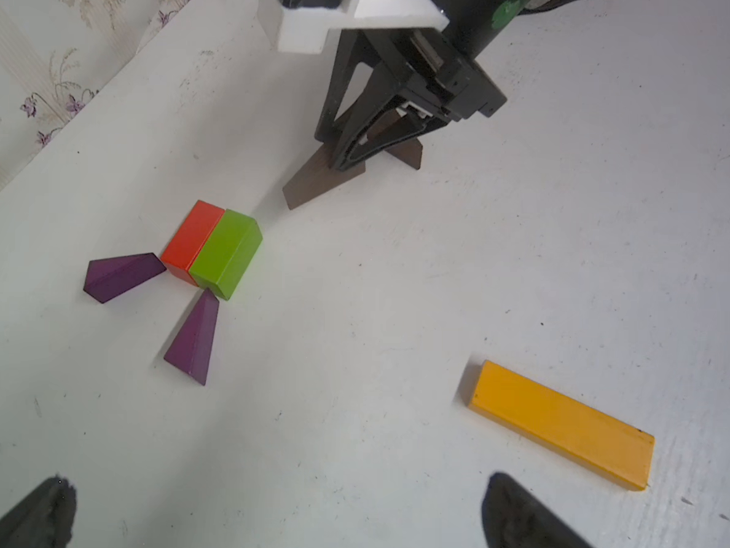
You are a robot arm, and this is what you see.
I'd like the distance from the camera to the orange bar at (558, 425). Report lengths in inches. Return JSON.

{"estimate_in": 10.8}

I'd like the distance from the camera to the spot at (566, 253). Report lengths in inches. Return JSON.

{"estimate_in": 13.3}

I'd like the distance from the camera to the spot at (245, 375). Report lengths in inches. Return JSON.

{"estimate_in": 11.7}

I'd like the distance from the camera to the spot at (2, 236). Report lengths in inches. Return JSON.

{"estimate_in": 13.9}

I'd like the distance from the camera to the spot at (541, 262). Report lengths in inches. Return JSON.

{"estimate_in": 13.2}

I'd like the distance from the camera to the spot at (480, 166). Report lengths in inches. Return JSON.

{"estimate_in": 14.7}

